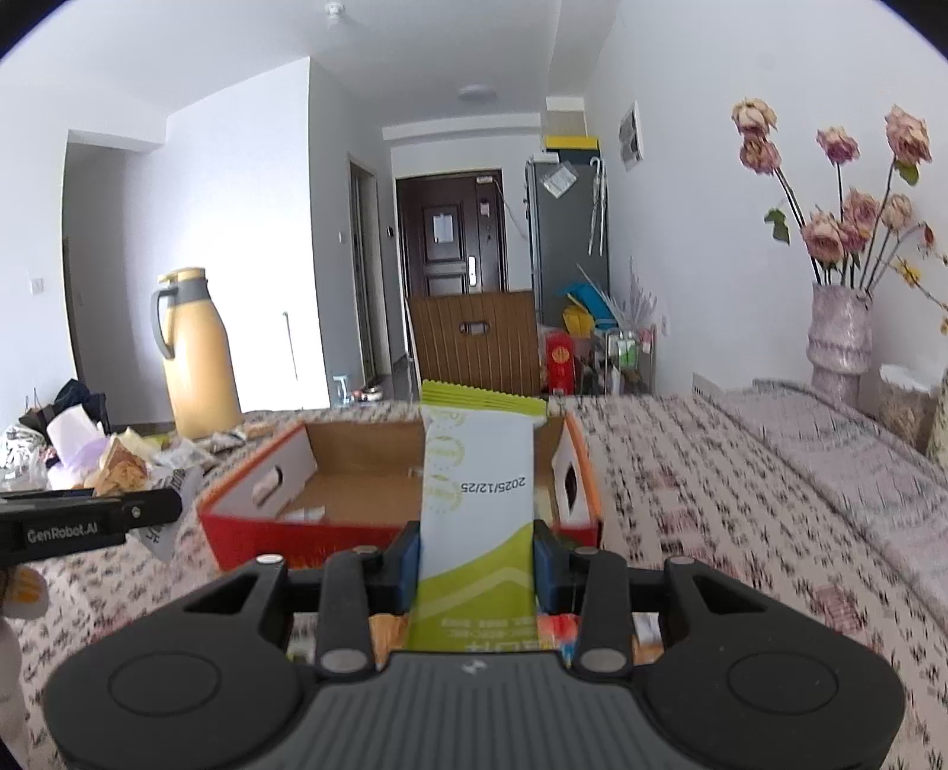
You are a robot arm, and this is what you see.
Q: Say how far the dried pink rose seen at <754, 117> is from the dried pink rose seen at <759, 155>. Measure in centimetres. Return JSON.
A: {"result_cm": 6.5}
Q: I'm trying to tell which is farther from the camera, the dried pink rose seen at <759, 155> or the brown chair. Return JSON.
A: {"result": "brown chair"}
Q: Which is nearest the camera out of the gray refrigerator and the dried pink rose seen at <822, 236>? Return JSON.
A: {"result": "dried pink rose"}
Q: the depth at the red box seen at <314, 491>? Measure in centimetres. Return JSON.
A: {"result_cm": 50.1}
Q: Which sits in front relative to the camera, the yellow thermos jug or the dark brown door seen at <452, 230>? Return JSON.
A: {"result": "yellow thermos jug"}
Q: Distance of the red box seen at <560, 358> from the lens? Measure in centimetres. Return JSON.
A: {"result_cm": 205.2}
